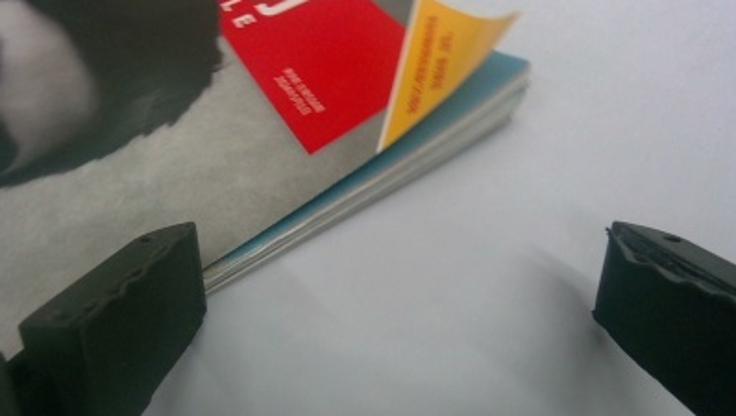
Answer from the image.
Based on this photo, what's the distance between the spot at (202,195) and the spot at (365,200)? Measure in centimeters. Around 4.4cm.
Find the depth of the spot at (463,185). Measure in centimeters. 11.4cm.
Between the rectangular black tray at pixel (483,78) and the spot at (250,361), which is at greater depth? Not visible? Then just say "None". None
